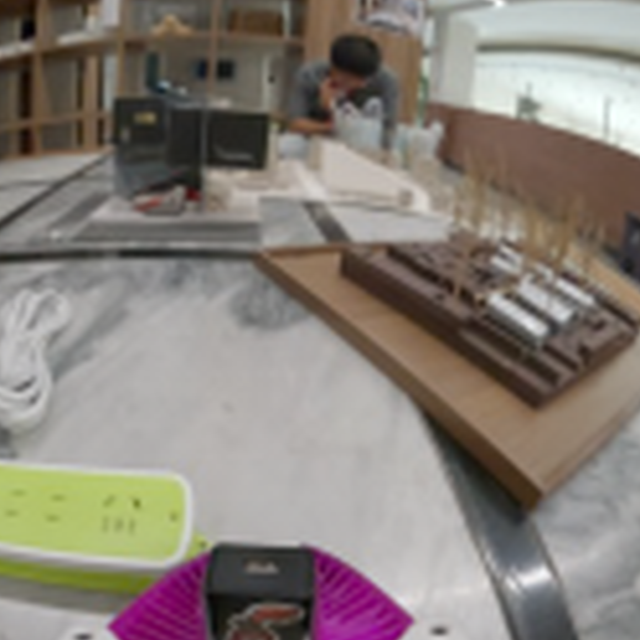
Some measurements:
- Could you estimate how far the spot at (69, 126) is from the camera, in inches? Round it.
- 118 in
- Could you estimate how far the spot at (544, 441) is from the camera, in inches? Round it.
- 13 in
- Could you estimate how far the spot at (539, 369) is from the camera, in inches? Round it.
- 15 in
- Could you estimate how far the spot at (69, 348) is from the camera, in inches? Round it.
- 14 in
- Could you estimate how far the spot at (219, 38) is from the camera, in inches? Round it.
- 91 in
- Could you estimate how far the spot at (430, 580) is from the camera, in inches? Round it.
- 8 in
